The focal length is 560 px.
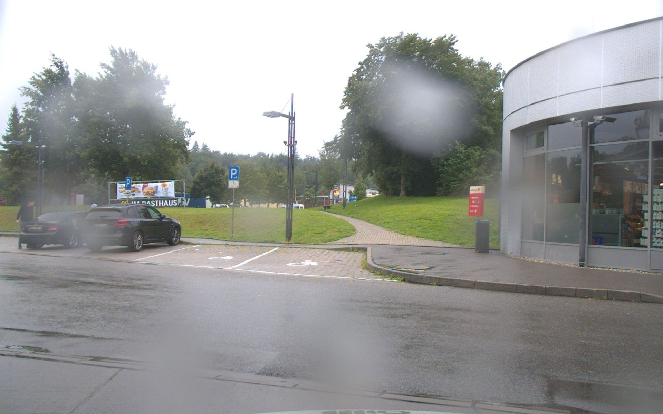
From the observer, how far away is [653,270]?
12.7 meters

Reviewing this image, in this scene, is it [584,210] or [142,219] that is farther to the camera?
[142,219]

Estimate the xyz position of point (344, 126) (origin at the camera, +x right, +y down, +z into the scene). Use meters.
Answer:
(0.60, -5.91, 44.73)

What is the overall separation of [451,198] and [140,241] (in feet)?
83.7

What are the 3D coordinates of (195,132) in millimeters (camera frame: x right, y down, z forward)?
(-13677, -6578, 54120)

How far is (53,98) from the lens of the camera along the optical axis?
181 feet

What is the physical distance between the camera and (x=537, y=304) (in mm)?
9071

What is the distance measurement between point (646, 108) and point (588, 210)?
264 centimetres

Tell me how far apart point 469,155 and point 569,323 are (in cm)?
3485

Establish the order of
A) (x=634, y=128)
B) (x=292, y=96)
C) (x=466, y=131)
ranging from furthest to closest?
(x=466, y=131)
(x=292, y=96)
(x=634, y=128)

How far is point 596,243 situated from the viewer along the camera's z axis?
14.0 meters

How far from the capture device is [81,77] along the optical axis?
48.4m

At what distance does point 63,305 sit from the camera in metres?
8.65

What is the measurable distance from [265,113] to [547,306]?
15.1 metres

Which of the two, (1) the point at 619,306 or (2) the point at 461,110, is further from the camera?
(2) the point at 461,110

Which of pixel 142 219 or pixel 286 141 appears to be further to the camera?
pixel 286 141

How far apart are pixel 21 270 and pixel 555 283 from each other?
19910 mm

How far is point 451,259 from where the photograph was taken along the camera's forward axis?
14727 mm

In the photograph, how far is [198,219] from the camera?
30816 mm

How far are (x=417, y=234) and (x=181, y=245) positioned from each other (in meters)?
9.85

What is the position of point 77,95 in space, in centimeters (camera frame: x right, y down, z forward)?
(-2485, -988, 5338)

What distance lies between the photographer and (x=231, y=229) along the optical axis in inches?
1099

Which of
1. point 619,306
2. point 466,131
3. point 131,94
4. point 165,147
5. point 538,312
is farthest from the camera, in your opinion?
point 165,147
